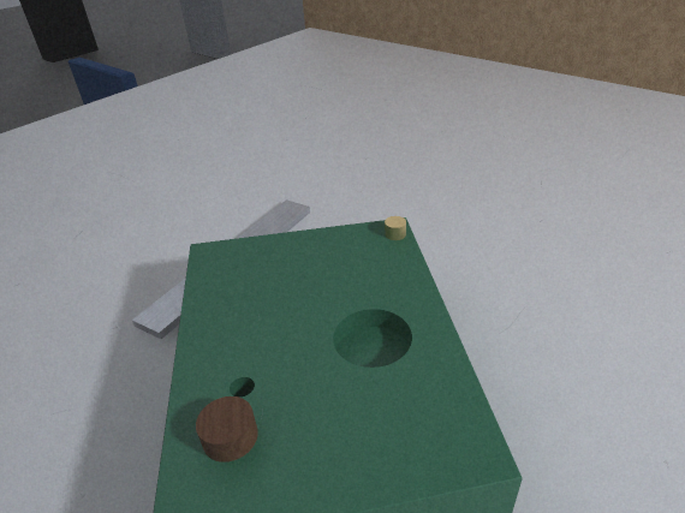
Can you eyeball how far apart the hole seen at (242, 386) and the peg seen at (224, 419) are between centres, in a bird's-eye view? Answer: approx. 2.8 cm
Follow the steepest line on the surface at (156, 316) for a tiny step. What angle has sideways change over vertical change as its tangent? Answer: approx. 90 deg
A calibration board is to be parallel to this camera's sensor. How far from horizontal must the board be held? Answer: approx. 52 deg
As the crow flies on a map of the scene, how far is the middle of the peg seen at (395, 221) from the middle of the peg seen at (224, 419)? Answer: approx. 17.3 cm
